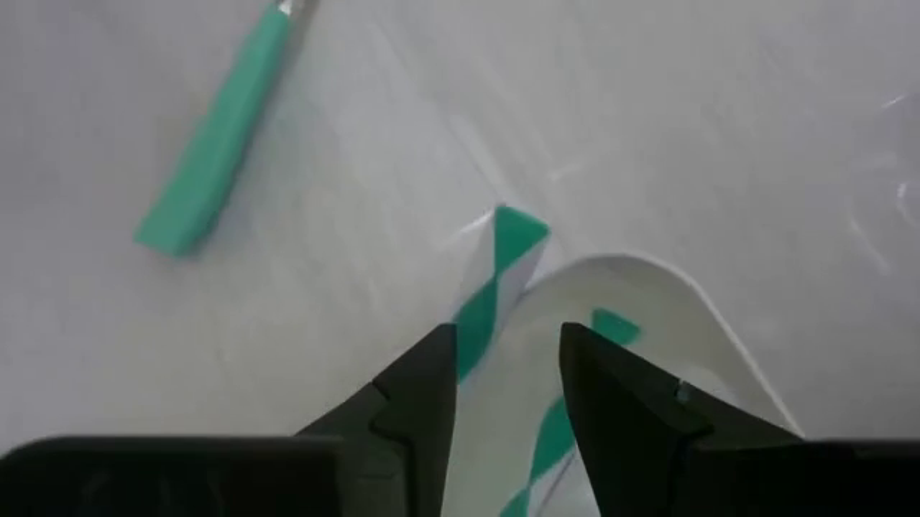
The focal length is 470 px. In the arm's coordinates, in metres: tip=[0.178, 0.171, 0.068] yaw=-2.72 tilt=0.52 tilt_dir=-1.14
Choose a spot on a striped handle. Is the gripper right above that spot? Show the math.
Striped handle: at (492, 280)
Spot straight below the gripper: (492, 336)
Error right in the picture ~ 0.000 m
Error up in the picture ~ 0.022 m
Picture right, in the arm's axes = (cos(yaw), sin(yaw)) = (cos(-2.72), sin(-2.72)) = (-0.912, -0.409)
Picture up, in the arm's axes = (-sin(yaw), cos(yaw)) = (0.409, -0.912)
Move = error right * picture right + error up * picture up = 0.000 * (-0.912, -0.409) + 0.022 * (0.409, -0.912) = (0.009, -0.020) m
Target = tip + move = (0.178, 0.171) + (0.009, -0.020) = (0.187, 0.151) m
Distance to move = sqrt(0.009**2 + (-0.020)**2) = 0.022 m
Lined up (within 0.02 m)? 0.022 >= 0.02, so no
